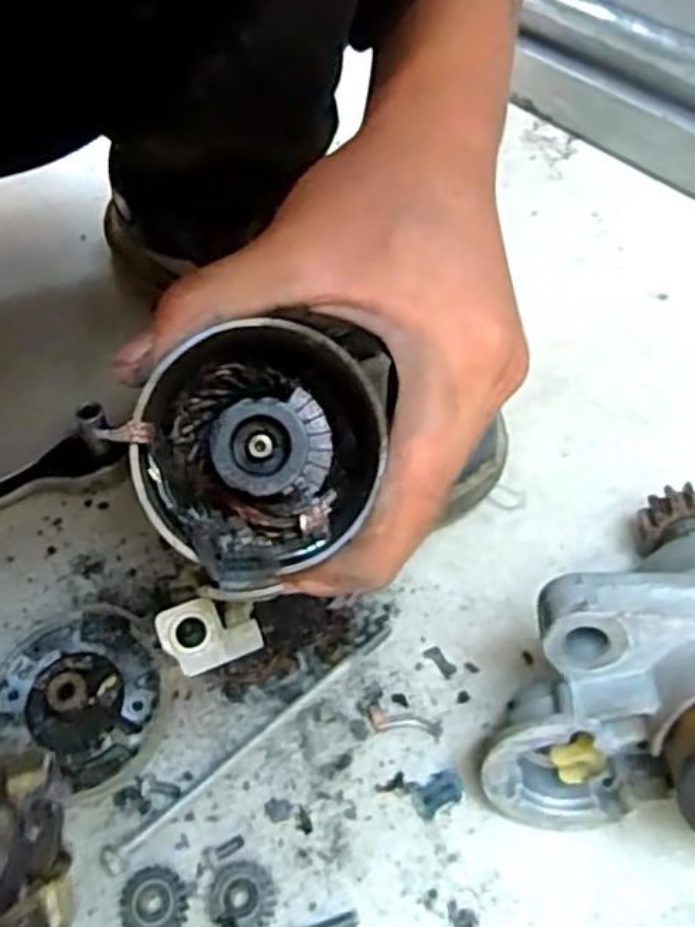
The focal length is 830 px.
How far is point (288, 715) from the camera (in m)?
0.293
